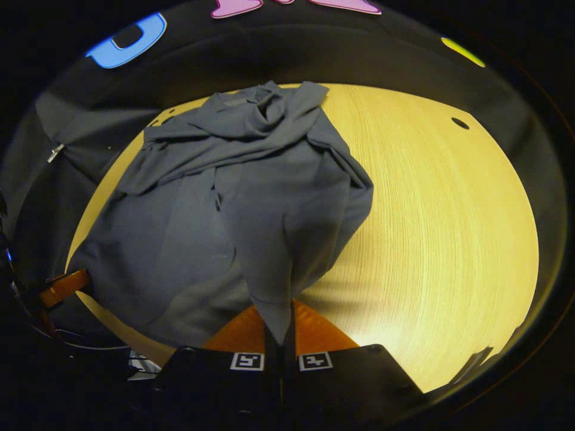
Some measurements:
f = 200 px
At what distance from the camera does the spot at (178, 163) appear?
26.9 cm
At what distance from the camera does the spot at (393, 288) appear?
15.8 cm
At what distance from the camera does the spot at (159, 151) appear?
30.3 cm
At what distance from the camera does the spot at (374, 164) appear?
23.9 cm
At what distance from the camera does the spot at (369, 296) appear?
16.0 cm
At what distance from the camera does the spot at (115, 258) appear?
20.5 cm
